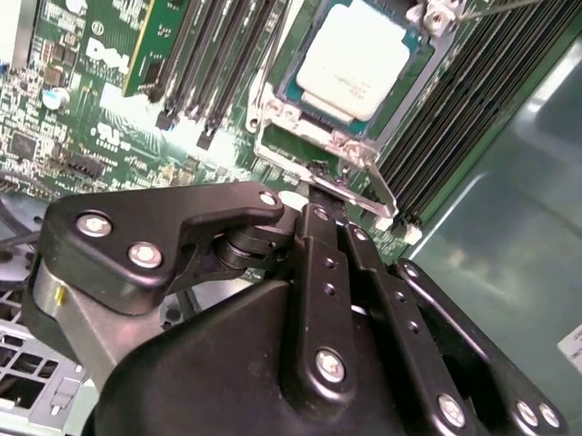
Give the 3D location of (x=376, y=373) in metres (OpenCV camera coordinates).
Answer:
(0.018, 0.033, 0.075)

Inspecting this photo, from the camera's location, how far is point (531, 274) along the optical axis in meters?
0.15

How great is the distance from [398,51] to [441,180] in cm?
7.7

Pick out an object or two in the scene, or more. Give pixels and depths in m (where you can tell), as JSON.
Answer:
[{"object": "thin silvery lever", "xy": [386, 193]}, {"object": "cover", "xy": [299, 125], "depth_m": 0.182}, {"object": "cpu", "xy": [353, 55], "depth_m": 0.165}]

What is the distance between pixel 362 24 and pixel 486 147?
0.10 meters

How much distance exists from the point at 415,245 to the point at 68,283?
195 mm

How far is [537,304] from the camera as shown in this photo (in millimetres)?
139

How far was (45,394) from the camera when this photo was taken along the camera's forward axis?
7.19 inches

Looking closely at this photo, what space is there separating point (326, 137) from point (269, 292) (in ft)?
0.39

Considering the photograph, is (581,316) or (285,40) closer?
(581,316)

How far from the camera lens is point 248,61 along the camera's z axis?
6.70 inches

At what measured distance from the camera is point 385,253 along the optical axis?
230mm

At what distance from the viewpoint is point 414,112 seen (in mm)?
186

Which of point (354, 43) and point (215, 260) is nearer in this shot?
point (215, 260)

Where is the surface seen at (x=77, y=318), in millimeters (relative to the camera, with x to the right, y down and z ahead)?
(-40, 19, 68)

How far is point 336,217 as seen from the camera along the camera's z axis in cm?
13.7

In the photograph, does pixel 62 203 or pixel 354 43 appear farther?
pixel 354 43

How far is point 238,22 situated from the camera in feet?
0.53
